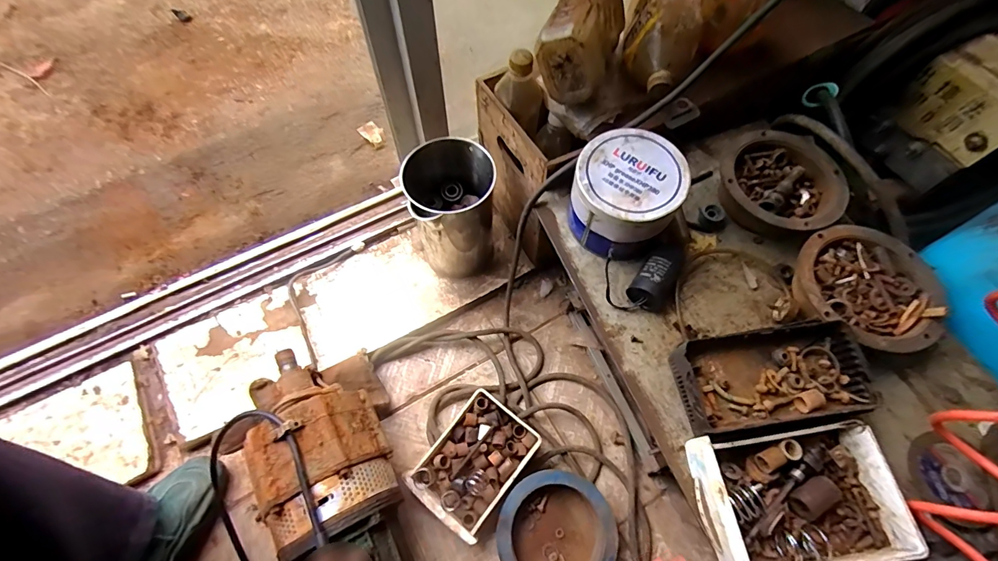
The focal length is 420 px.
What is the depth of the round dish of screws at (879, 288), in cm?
48.4
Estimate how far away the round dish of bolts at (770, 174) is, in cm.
54.3
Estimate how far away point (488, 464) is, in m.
0.571
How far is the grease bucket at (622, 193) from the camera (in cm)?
50.9
